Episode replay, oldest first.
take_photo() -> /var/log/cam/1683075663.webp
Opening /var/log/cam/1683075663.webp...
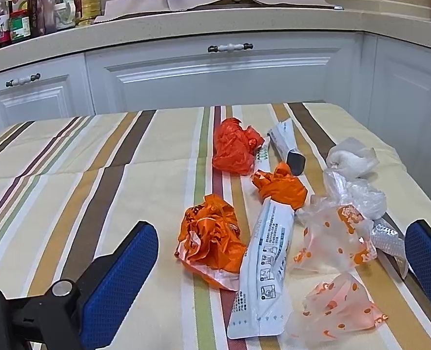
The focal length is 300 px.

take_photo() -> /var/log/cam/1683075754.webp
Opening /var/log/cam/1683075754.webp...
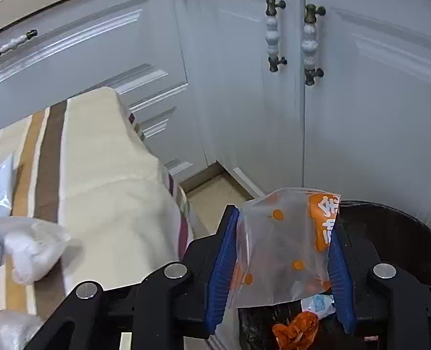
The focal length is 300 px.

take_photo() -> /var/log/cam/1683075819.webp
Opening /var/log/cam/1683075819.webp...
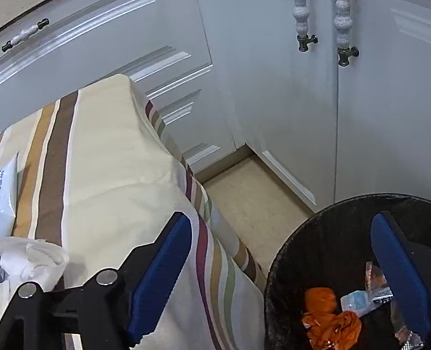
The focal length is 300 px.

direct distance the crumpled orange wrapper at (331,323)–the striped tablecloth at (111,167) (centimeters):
29.2
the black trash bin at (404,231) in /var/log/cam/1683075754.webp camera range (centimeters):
34.4
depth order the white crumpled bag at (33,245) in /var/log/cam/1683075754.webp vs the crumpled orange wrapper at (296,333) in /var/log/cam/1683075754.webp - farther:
crumpled orange wrapper
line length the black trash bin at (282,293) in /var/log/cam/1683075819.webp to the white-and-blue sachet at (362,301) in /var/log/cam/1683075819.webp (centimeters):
12.3
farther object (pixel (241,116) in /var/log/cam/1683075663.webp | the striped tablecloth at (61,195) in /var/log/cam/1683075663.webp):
pixel (241,116) in /var/log/cam/1683075663.webp
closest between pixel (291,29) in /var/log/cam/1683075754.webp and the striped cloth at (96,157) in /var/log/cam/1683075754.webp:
striped cloth at (96,157) in /var/log/cam/1683075754.webp
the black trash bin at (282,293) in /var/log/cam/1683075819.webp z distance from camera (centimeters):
31.3
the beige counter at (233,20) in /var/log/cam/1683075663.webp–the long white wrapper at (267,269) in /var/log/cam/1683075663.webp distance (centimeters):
65.9
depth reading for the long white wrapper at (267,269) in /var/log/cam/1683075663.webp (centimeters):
19.4
